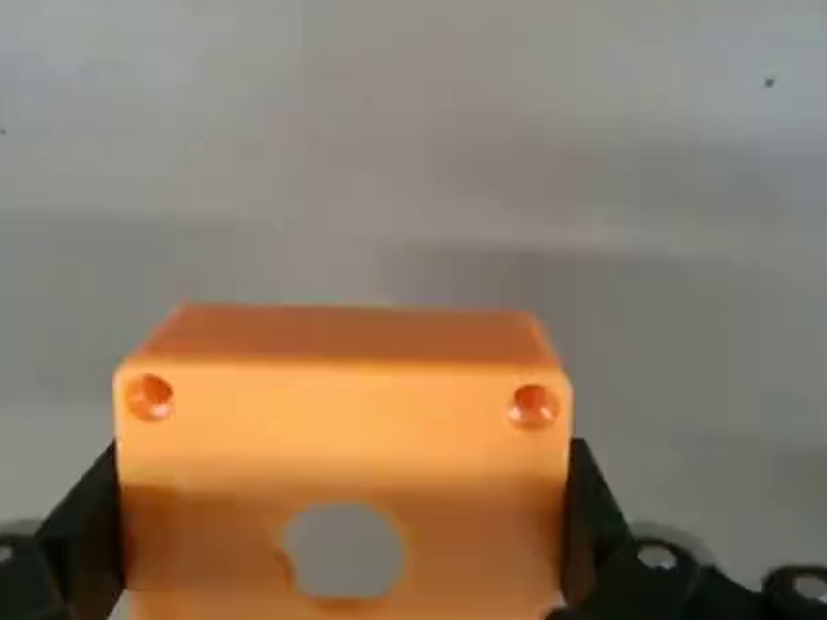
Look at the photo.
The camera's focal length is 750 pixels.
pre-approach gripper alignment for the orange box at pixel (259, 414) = left 0.01 metres; up 0.02 metres
